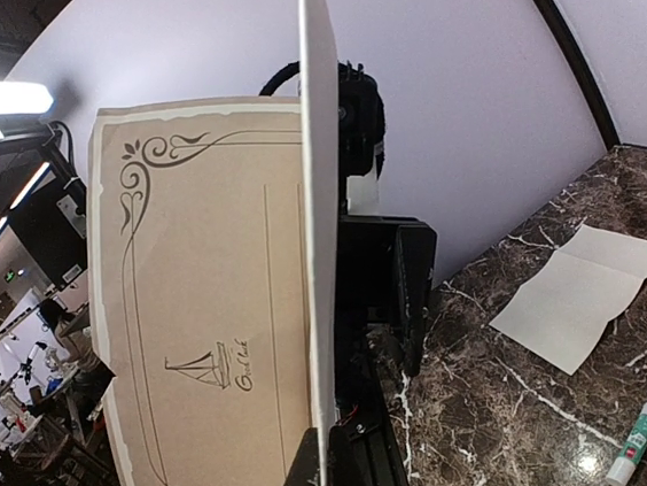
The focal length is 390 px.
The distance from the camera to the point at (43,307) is 292.7 centimetres.
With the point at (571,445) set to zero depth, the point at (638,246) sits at 13.4 centimetres.
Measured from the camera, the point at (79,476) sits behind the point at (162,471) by 200.9 centimetres.
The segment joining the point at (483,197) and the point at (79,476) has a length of 309.2 centimetres.
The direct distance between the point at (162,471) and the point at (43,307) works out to 377.5 centimetres.
